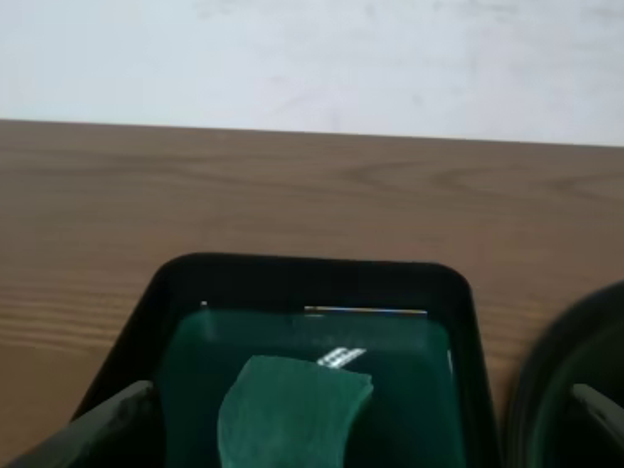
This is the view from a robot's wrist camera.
How far do you reckon point (286,265) is from point (217,47)?
Options: 0.310 m | 0.641 m | 1.327 m

0.310 m

What's the camera depth reading for point (286,265)?
Options: 0.729 m | 0.344 m | 0.501 m | 1.063 m

0.344 m

Tell me the distance from the viewpoint to point (333,379).
Options: 0.549 m | 0.273 m

0.273 m

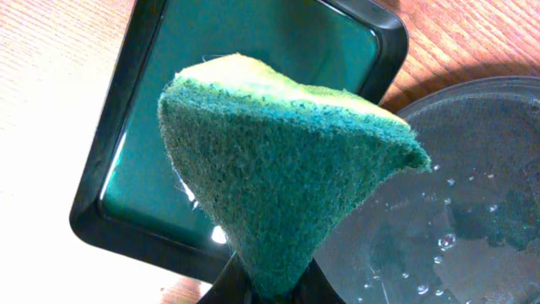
How far do you reckon point (283,226) is from point (475,236)?
Options: 0.343 m | 0.215 m | 0.548 m

0.343 m

What's the camera depth reading for point (475,236)?
Options: 0.308 m | 0.482 m

0.308 m

Tell me the distance from the viewpoint to point (283,226).
Options: 0.014 m | 0.030 m | 0.064 m

0.064 m

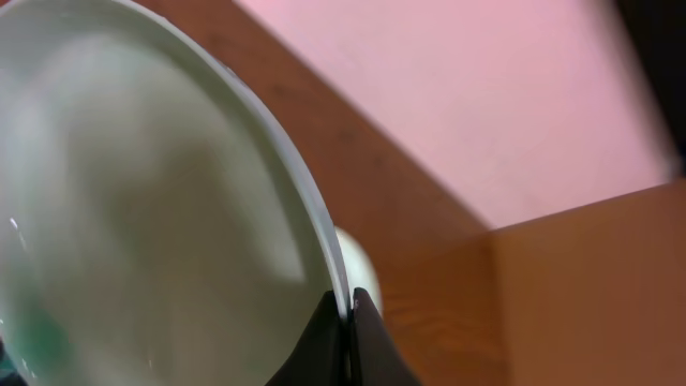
How far do you reckon point (375,221) is from point (464,15)?
Options: 2.430 m | 0.628 m | 0.320 m | 1.236 m

0.320 m

What's the camera depth reading for point (112,136)?
Options: 0.180 m | 0.113 m | 0.287 m | 0.457 m

0.113 m

Tell me the distance from the viewpoint to point (139,109).
Options: 0.061 m | 0.107 m

0.107 m

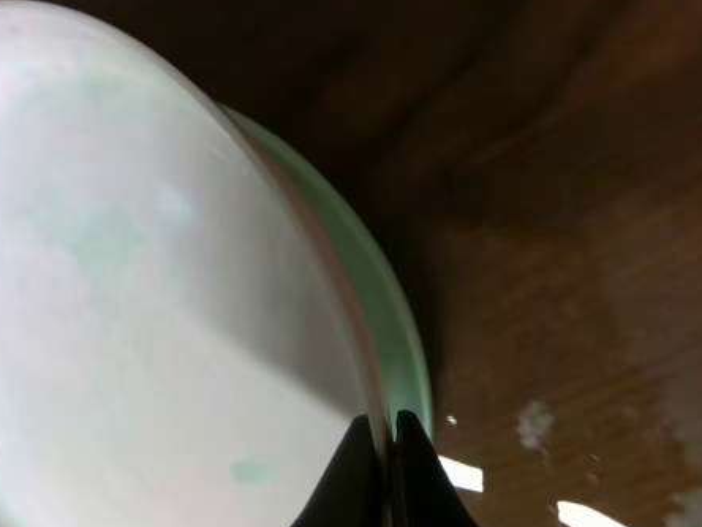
How far do you reckon point (592,78) is from point (490,46)?
Options: 0.014 m | 0.028 m | 0.056 m | 0.113 m

0.028 m

What's the camera depth reading for point (22,105)?
Options: 0.034 m | 0.154 m | 0.057 m | 0.093 m

0.154 m

Tell me the distance from the viewpoint to point (86,65).
Options: 0.143 m | 0.590 m | 0.070 m | 0.290 m

0.143 m

